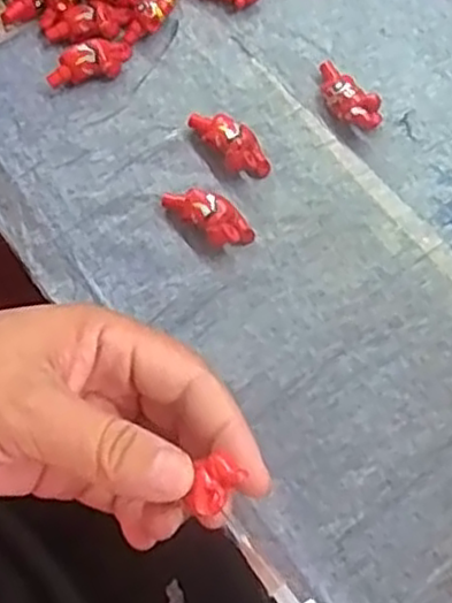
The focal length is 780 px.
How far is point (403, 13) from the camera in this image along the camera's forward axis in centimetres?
38.0

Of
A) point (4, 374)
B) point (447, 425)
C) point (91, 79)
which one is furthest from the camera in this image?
point (91, 79)

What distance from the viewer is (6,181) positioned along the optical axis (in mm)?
354

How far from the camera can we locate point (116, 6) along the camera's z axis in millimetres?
365

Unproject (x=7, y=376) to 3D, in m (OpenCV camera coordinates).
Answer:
(-0.070, 0.023, 0.256)

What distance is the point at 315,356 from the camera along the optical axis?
33.3 cm

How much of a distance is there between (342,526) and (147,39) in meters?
0.24

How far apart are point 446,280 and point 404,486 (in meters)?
0.09

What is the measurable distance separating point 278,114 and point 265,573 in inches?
8.12

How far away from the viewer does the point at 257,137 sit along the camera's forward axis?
0.36 metres

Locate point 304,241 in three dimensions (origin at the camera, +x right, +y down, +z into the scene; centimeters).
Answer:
(3.5, -2.8, 34.7)

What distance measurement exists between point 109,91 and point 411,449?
0.689 feet

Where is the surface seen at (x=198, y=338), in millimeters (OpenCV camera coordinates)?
(-12, 15, 337)

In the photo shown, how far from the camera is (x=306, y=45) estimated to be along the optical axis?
374 mm

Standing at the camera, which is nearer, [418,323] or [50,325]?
[50,325]

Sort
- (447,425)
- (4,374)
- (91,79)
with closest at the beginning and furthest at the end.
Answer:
(4,374) → (447,425) → (91,79)

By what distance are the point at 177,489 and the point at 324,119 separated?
19.0 cm

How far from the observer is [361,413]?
12.96 inches

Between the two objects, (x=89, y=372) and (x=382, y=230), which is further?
(x=382, y=230)

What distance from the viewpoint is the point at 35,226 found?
0.35 meters

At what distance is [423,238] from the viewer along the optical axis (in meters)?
0.35

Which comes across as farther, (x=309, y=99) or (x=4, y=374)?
(x=309, y=99)

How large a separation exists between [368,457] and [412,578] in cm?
4.5
